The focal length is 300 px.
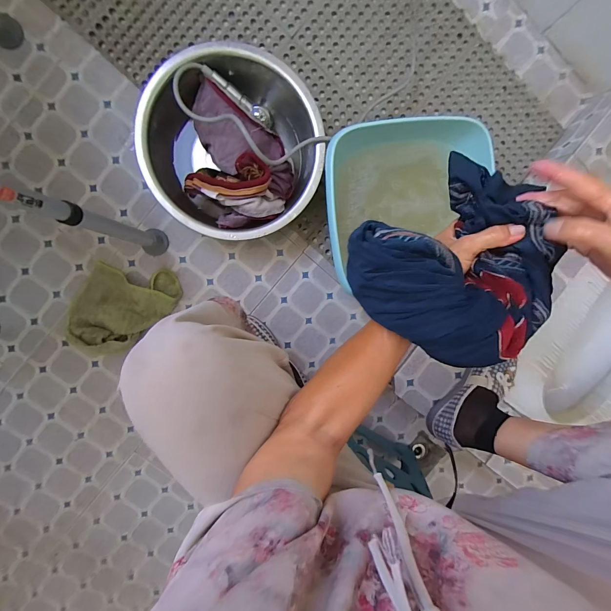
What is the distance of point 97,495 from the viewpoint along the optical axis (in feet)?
2.349

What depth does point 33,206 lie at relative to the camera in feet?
1.199

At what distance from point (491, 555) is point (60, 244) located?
86.0 centimetres

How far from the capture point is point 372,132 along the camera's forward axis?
1.889 feet

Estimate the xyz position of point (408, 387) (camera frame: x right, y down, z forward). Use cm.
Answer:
(21.6, 17.1, 62.1)

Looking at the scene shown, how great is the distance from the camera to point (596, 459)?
0.379 m

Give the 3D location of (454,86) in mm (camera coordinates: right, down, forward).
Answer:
(327, -482, 653)

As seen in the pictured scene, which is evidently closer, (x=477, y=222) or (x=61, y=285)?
(x=477, y=222)

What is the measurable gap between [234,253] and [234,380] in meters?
0.447

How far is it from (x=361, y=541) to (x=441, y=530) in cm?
7.4

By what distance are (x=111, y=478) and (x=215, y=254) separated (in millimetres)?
593

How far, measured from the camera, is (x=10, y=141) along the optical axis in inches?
24.77

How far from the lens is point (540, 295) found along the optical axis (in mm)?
326

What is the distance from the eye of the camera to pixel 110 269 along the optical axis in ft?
2.082

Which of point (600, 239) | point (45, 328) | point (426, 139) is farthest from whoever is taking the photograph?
point (45, 328)

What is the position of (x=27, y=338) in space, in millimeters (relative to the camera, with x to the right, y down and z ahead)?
(-614, 74, 657)

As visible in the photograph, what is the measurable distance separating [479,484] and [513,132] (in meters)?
0.879

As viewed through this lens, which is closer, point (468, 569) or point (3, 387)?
point (468, 569)

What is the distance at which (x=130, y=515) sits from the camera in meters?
0.723

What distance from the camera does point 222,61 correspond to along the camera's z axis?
0.567 meters

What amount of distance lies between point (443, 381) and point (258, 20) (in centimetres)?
84.4

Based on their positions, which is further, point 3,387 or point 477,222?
point 3,387

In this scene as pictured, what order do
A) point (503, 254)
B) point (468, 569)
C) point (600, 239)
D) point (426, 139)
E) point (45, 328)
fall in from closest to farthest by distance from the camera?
1. point (468, 569)
2. point (600, 239)
3. point (503, 254)
4. point (426, 139)
5. point (45, 328)
